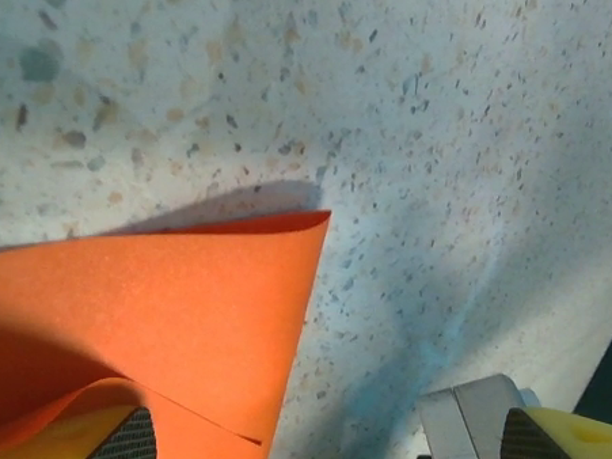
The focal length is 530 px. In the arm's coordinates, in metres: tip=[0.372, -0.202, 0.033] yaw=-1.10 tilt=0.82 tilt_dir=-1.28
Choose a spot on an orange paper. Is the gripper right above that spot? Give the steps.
Orange paper: at (178, 323)
Where the gripper would land: (243, 360)
Error right in the picture ~ -0.011 m
Error up in the picture ~ 0.018 m
Picture right, in the arm's axes = (cos(yaw), sin(yaw)) = (cos(-1.10), sin(-1.10)) = (0.454, -0.891)
Picture up, in the arm's axes = (-sin(yaw), cos(yaw)) = (0.891, 0.454)
Move = error right * picture right + error up * picture up = -0.011 * (0.454, -0.891) + 0.018 * (0.891, 0.454) = (0.011, 0.018) m
Target = tip + move = (0.372, -0.202) + (0.011, 0.018) = (0.383, -0.184) m
Distance to move = sqrt(0.011**2 + 0.018**2) = 0.021 m
Lined up (within 0.02 m)? 0.021 >= 0.02, so no
